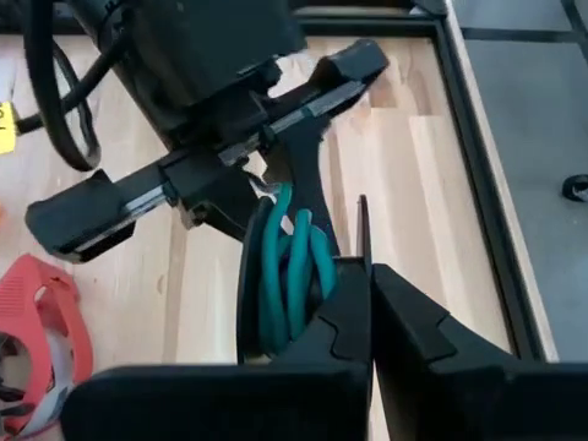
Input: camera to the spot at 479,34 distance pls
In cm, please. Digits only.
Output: 160.2
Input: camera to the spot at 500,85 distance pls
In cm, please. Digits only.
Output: 149.5
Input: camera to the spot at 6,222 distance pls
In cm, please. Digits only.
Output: 40.1
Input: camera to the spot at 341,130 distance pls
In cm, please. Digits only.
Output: 45.1
